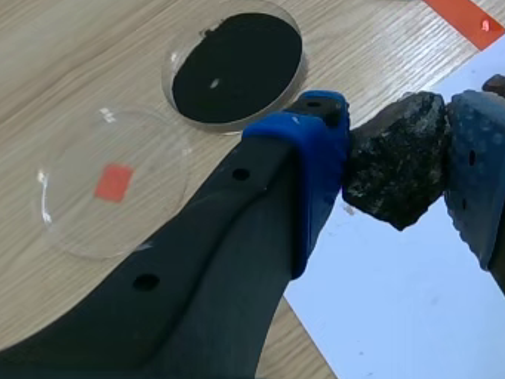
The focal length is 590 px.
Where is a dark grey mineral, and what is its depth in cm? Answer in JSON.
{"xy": [396, 175], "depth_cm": 12.7}
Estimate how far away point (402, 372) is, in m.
0.249
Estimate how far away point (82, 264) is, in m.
0.305
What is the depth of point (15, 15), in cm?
41.0
